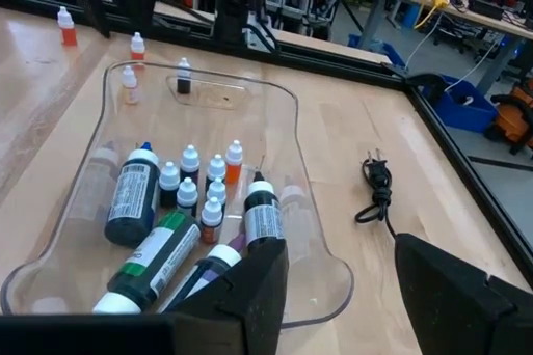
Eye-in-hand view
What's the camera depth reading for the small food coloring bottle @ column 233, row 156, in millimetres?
336 mm.
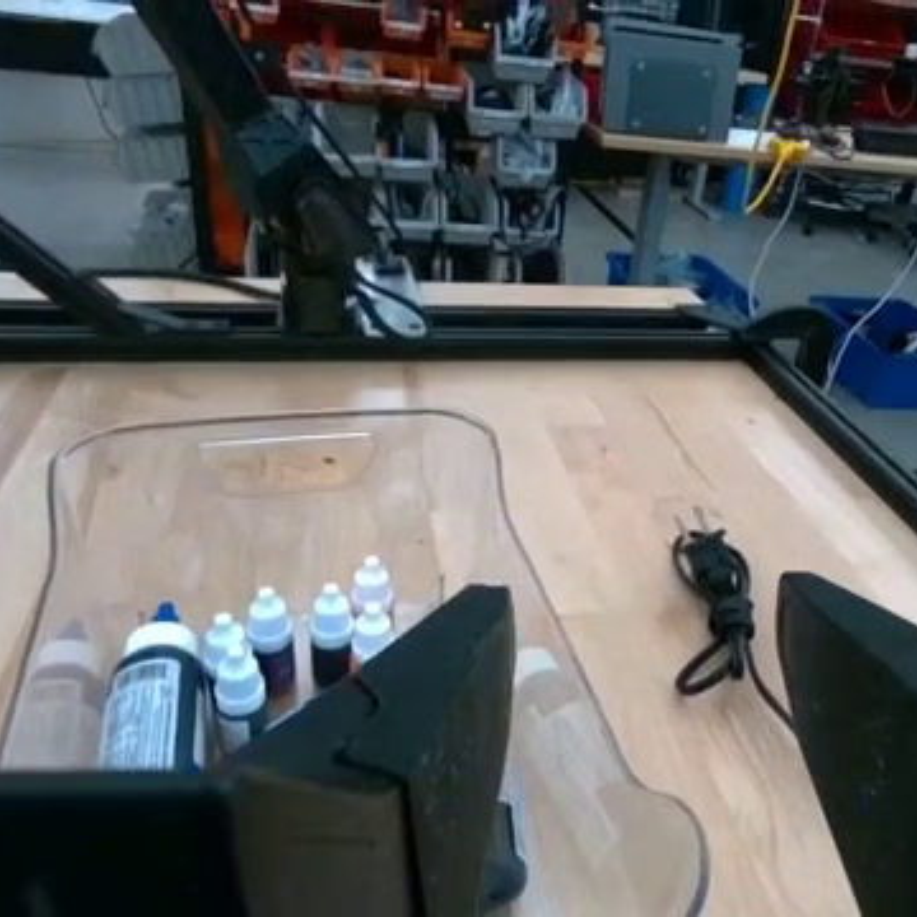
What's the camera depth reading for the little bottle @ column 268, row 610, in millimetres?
326 mm.
